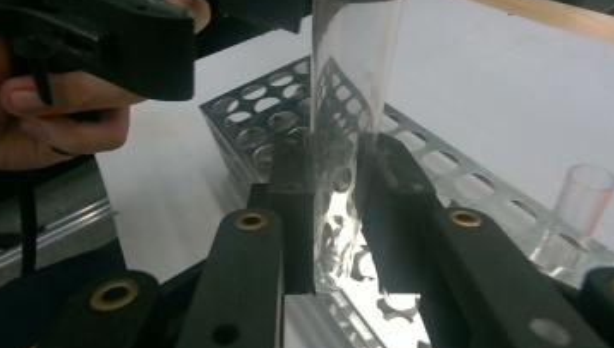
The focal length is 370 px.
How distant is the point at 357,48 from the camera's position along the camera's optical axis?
66mm

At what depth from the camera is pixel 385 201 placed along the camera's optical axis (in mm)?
82

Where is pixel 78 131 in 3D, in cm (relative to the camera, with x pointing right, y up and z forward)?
(-10.6, 2.0, 17.2)

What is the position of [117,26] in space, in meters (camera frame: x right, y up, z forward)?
(-0.045, 0.035, 0.087)

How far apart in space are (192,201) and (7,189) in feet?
4.421

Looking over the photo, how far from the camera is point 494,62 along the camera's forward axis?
385 mm

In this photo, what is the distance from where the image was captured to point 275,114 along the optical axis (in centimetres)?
25.5

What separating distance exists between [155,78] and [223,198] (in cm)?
22.4

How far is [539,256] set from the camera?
0.156 m

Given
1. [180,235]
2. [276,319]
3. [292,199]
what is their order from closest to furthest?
[276,319] < [292,199] < [180,235]

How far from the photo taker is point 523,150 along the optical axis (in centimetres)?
29.5

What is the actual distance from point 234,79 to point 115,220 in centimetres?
20.9

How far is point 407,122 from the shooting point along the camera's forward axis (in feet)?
0.748

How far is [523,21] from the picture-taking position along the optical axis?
434 millimetres

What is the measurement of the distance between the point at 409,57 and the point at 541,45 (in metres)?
0.138

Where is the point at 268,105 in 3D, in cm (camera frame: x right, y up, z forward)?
(-2.7, 4.9, 26.4)

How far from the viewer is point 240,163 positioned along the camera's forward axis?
0.768 feet

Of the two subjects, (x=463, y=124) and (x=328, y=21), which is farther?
(x=463, y=124)

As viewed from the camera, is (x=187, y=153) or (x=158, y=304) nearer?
(x=158, y=304)

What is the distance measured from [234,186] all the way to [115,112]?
0.145 m

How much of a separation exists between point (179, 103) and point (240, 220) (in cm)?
38.1

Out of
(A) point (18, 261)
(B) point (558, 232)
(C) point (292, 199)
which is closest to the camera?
(C) point (292, 199)

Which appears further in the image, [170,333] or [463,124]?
[463,124]
